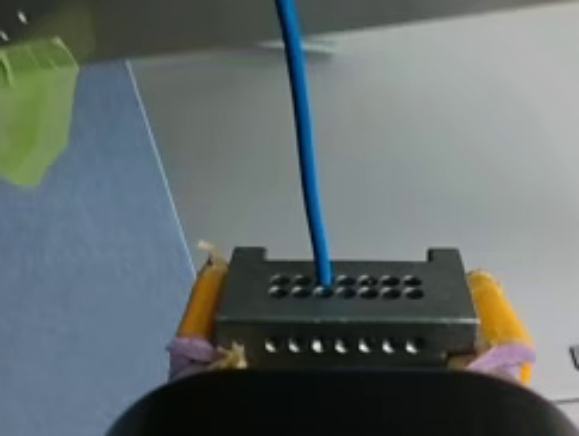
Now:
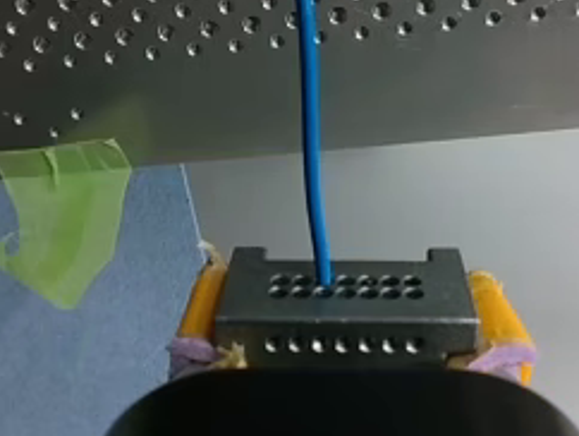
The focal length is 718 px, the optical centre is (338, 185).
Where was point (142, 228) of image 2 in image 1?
[96, 129]
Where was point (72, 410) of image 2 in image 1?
[45, 300]
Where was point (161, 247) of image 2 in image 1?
[115, 147]
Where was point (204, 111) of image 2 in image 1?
[141, 11]
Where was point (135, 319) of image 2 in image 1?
[96, 214]
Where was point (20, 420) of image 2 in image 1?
out of view
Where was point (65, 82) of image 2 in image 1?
out of view
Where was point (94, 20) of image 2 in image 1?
out of view
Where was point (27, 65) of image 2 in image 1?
out of view
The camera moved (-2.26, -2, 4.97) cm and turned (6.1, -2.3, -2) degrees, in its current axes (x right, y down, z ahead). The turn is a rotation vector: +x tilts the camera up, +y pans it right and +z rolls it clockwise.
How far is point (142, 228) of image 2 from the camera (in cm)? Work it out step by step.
Match in image 1: (96, 129)
Lens distortion: small
Corrected for the turn = (96, 129) rotated by (-6.1, 2.3, 2) degrees = (129, 198)
Parallax in y = 198 − 228 = -30 px
Pixels from centre = 198 − 185 = 13 px
Depth = (focal length × move down − pixels from centre × move ahead) ÷ parallax = (718 × (-2) − 13 × 4.97) ÷ (-30) = (-1436 − 64.61) ÷ (-30) = -1500.61 ÷ (-30) = 50.0 cm
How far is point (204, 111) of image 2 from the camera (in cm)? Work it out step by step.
Match in image 1: (141, 11)
Lens distortion: small
Corrected for the turn = (141, 11) rotated by (-6.1, 2.3, 2) degrees = (180, 85)
Parallax in y = 85 − 111 = -26 px
Pixels from centre = 85 − 185 = -100 px
Depth = (focal length × move down − pixels from centre × move ahead) ÷ parallax = (718 × (-2) − (-100) × 4.97) ÷ (-26) = (-1436 − (-497)) ÷ (-26) = -939 ÷ (-26) = 36.1 cm
